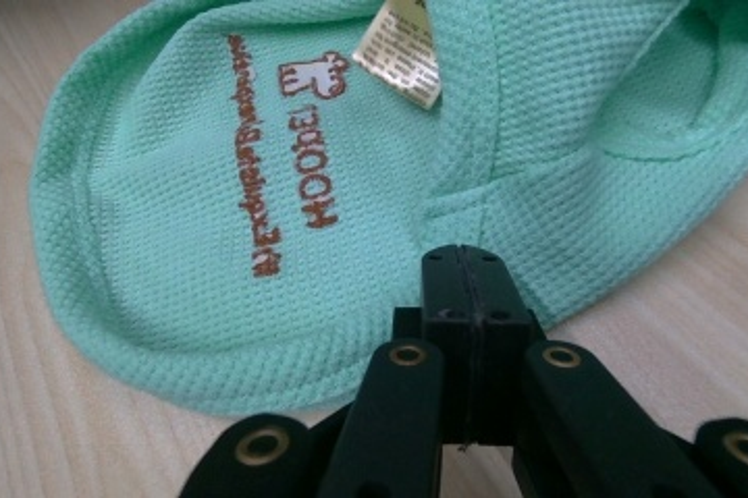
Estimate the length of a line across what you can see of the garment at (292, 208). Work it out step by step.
True span ≈ 17.2 cm
Endpoints: (32, 208), (711, 208)
Span in pixels = 711 − 32 = 679 px
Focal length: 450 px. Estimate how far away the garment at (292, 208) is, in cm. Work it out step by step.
Depth = focal length × true span / span in pixels = 450 × 17.2 / 679 = 11.4 cm
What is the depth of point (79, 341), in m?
0.10
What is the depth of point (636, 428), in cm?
5.4
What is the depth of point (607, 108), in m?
0.11
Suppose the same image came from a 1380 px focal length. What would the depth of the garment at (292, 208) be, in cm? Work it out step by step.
Depth = focal length × true span / span in pixels = 1380 × 17.2 / 679 = 35.0 cm
